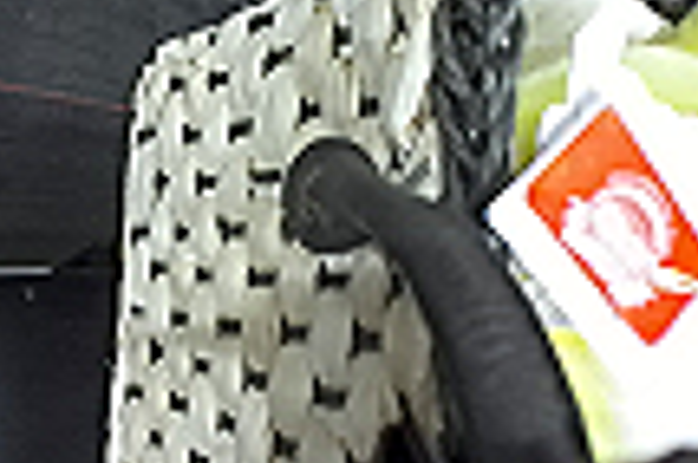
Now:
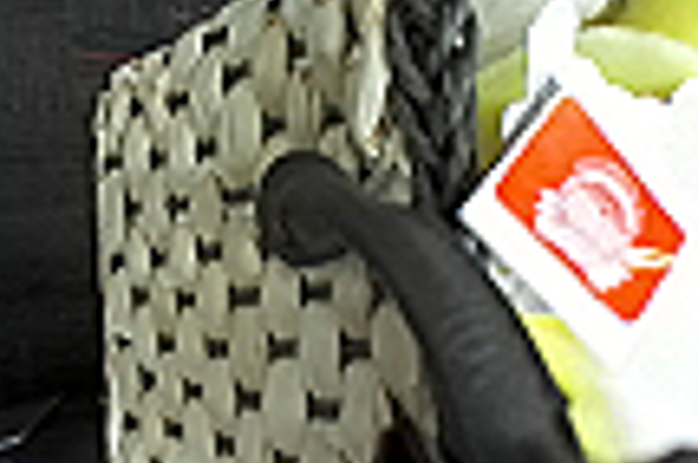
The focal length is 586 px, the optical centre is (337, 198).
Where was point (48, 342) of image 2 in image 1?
[79, 185]
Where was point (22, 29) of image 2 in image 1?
out of view
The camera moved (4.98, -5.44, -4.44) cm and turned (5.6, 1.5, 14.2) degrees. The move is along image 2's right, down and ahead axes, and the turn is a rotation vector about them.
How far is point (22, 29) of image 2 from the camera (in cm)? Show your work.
In image 1: out of view, so can't triangulate
Depth ≈ 86.6 cm
